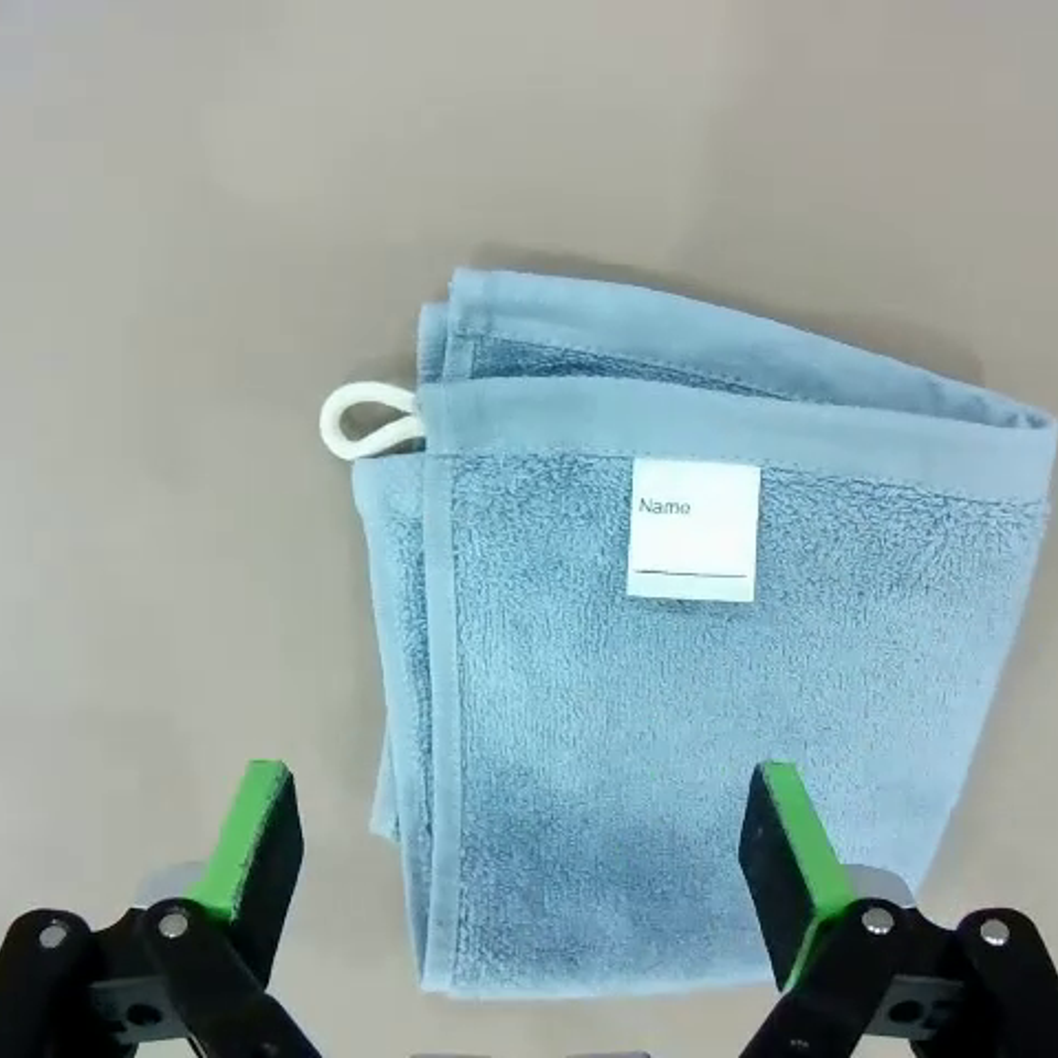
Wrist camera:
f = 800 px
| the blue towel @ x=578, y=732 range from camera | 21.9 cm |
| Distance (the blue towel @ x=578, y=732, the white label @ x=691, y=508) | 7.2 cm |
| estimated width of the white label | 3.1 cm |
